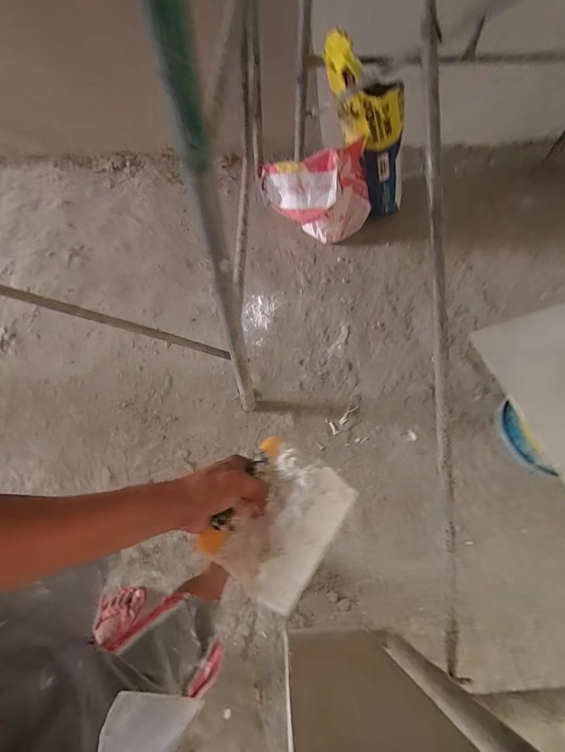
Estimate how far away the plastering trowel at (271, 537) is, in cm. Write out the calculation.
Edge pixels: (328, 466), (250, 599)
Actual span ≈ 16.1 cm
Span in the image = √((328 − 250)² + (599 − 466)²) = 154 px
Focal length ≈ 350 px
Distance from the camera = focal length × actual span / span in the image = 350 × 16.1 / 154 = 36.6 cm
